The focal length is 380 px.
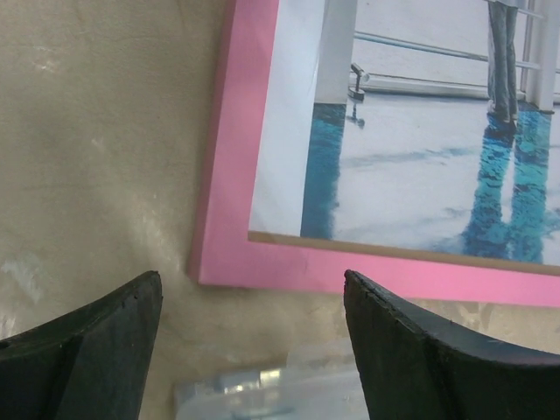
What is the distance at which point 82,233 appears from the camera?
0.15 metres

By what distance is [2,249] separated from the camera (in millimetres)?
143

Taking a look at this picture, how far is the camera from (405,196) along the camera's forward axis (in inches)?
8.62

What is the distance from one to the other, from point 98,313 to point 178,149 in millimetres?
96

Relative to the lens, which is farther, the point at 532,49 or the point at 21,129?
the point at 532,49

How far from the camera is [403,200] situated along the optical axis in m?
0.22

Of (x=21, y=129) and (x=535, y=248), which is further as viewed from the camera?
(x=535, y=248)

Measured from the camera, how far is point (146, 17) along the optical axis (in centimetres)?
16.6

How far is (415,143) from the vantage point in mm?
222

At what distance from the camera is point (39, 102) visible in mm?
149

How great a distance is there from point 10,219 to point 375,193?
173 millimetres

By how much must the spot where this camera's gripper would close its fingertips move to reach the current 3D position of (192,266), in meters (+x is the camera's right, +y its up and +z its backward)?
(-0.029, 0.003, -0.019)

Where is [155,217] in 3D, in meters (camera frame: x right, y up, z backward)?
(-0.056, -0.003, -0.168)

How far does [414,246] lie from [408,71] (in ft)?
0.33

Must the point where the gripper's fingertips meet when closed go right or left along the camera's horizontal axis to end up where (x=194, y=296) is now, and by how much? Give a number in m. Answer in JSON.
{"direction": "left", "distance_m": 0.030}

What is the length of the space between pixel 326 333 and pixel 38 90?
0.18m

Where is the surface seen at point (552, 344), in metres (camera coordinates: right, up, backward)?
(0.198, -0.098, -0.284)

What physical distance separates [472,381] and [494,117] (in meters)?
0.23

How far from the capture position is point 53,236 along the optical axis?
15.1 cm

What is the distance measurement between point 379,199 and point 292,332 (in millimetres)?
85

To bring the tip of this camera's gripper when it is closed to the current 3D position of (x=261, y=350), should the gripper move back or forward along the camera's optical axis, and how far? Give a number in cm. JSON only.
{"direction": "forward", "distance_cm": 4.2}

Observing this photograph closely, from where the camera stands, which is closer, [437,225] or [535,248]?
[437,225]

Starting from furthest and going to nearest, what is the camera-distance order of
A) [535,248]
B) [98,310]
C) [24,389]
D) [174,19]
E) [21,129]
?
[535,248] > [174,19] > [21,129] > [98,310] > [24,389]

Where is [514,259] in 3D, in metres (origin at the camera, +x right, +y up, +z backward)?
(0.151, -0.032, -0.251)

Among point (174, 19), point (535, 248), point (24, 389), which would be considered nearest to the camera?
point (24, 389)

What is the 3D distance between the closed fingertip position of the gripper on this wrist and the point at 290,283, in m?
0.03

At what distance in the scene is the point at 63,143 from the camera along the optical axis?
0.15 metres
